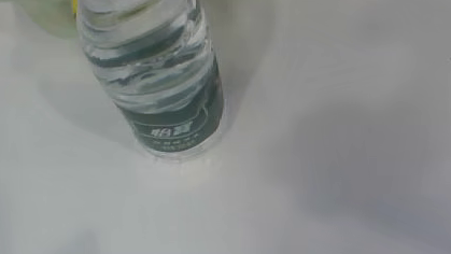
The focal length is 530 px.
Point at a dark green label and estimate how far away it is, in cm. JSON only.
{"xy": [178, 130], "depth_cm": 28.5}
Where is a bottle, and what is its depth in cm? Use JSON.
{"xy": [142, 26], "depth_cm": 21.7}
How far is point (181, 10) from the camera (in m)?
0.22
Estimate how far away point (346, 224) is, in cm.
30.5
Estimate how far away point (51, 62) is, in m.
0.38
